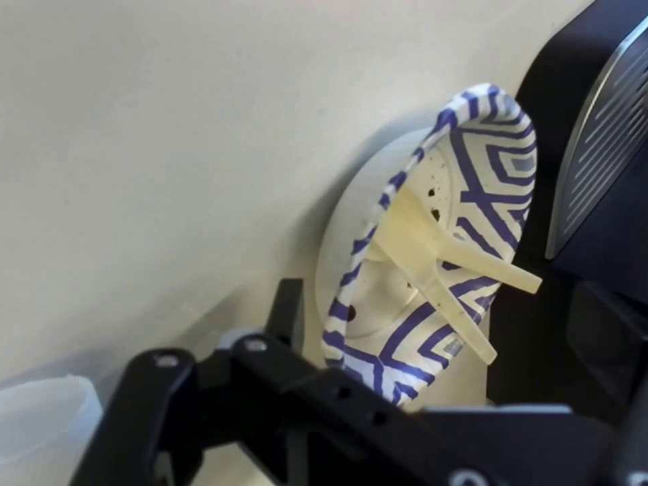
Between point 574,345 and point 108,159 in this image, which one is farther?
point 574,345

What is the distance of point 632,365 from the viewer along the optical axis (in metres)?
0.124

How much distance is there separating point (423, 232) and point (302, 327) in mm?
96

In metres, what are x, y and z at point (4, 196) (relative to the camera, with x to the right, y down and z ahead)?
(-0.070, -0.010, 0.111)

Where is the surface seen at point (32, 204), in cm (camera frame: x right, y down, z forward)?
(-6.6, -0.9, 11.6)

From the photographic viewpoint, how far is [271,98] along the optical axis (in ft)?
0.496

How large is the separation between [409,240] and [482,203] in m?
0.052

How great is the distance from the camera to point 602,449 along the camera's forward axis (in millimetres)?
82

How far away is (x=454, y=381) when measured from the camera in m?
0.386

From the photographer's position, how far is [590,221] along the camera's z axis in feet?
1.074

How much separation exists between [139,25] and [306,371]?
0.287ft

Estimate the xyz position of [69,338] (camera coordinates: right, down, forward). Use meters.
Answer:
(-0.068, 0.026, 0.135)

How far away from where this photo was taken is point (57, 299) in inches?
5.06

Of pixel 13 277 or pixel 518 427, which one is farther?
pixel 13 277

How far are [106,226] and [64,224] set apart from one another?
1.0cm

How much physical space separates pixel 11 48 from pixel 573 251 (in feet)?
1.004

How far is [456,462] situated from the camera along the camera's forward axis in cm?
7.1

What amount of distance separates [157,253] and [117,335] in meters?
0.027

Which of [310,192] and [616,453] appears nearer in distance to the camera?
[616,453]

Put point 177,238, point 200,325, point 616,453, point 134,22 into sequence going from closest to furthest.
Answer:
point 616,453
point 134,22
point 177,238
point 200,325

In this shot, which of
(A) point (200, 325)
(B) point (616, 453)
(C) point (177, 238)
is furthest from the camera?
(A) point (200, 325)

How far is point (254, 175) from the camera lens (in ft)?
0.519

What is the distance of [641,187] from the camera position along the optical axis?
1.133 feet
